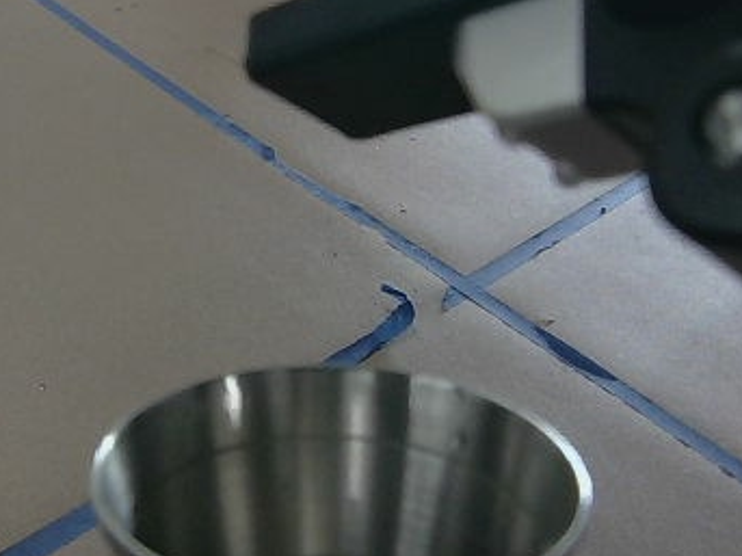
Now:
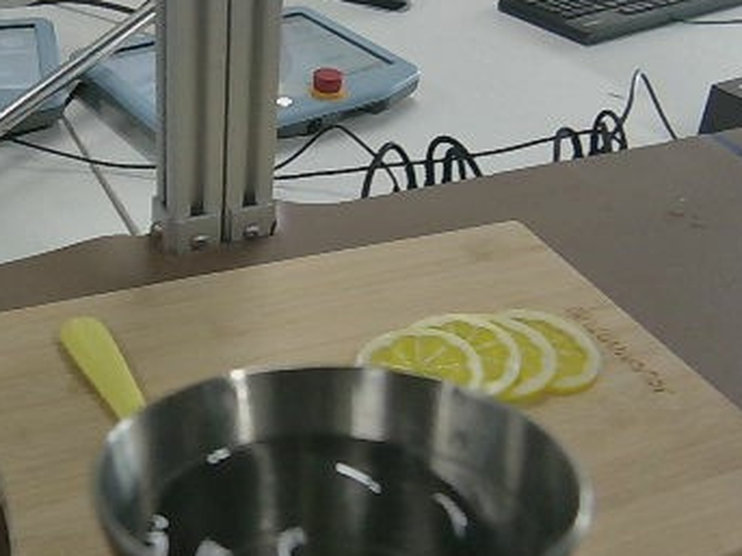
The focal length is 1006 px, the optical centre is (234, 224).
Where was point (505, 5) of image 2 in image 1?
out of view
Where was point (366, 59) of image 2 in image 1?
out of view
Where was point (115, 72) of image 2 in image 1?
out of view
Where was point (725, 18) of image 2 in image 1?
out of view
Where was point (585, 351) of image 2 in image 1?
out of view
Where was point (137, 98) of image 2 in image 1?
out of view
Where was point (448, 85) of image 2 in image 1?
out of view
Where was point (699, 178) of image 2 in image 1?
out of view
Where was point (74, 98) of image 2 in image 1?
out of view
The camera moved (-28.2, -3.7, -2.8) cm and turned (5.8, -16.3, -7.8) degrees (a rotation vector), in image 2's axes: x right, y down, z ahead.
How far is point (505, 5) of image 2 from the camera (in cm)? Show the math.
In image 1: out of view, so can't triangulate
Estimated depth ~ 125.3 cm
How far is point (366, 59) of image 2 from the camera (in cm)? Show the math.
In image 1: out of view, so can't triangulate
Estimated depth ~ 102.6 cm
